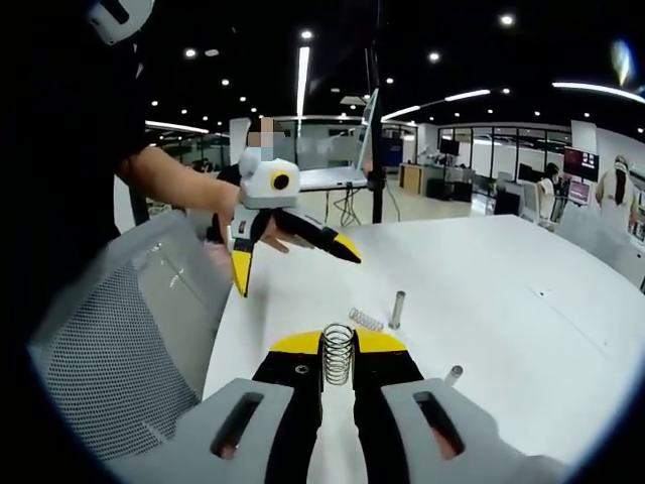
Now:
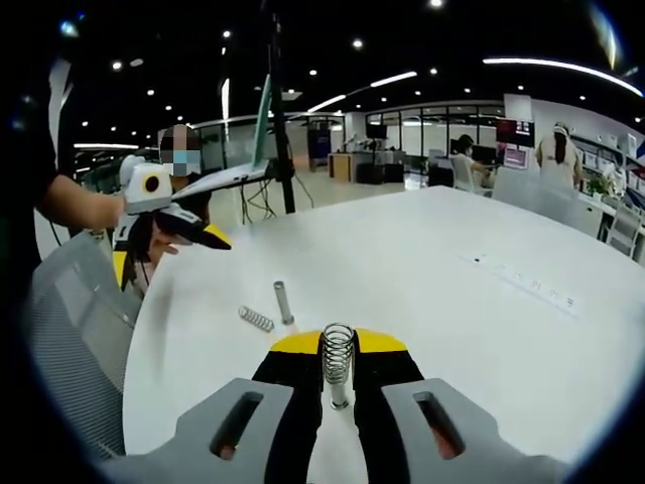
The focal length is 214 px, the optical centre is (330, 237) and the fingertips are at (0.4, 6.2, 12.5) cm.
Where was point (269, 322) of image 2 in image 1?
[379, 324]
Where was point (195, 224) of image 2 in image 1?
[323, 231]
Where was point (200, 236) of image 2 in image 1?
[326, 243]
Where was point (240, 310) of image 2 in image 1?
[351, 311]
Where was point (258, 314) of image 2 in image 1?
[369, 317]
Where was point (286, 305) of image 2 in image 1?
[399, 312]
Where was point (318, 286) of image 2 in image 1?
[418, 298]
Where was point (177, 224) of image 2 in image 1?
[301, 226]
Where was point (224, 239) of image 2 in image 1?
[353, 251]
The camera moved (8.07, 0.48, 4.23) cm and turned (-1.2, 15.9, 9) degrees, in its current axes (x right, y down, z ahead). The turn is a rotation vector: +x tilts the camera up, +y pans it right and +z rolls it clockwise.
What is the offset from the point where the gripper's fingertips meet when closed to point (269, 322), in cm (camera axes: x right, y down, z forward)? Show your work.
Match in image 1: (379, 324)
Lens distortion: too large to triangulate
Estimated depth ≈ 23.6 cm
Right of the camera ≈ -7.4 cm
Down from the camera ≈ 10.2 cm
From the fingertips = (right, down, depth) − fingertips = (-7.4, 10.2, 23.6) − (0.4, 6.2, 12.5) = (-7.8, 4.0, 11.1) cm
Would closing now pinch that exact spot? no
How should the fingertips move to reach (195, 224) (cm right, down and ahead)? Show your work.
Match in image 1: (323, 231)
Lens distortion: too large to triangulate
Estimated depth ≈ 24.9 cm
Right of the camera ≈ -18.5 cm
Down from the camera ≈ -1.7 cm
From the fingertips = (right, down, depth) − fingertips = (-18.5, -1.7, 24.9) − (0.4, 6.2, 12.5) = (-18.9, -7.9, 12.4) cm
Would closing now pinch that exact spot? no
